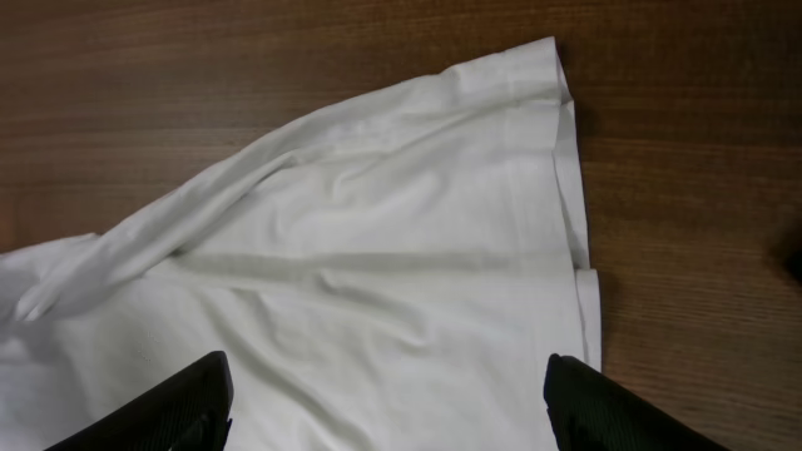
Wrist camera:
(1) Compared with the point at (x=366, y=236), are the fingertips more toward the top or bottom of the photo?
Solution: The fingertips are closer to the bottom edge than the point at (x=366, y=236).
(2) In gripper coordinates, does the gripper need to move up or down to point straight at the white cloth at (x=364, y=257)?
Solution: It's down in the gripper's frame.
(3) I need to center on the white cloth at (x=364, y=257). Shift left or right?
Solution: I'd say left.
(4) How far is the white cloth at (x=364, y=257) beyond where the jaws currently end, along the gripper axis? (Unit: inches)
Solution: About 6 in along the axis.
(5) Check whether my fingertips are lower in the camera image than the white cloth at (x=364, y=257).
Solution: Yes.
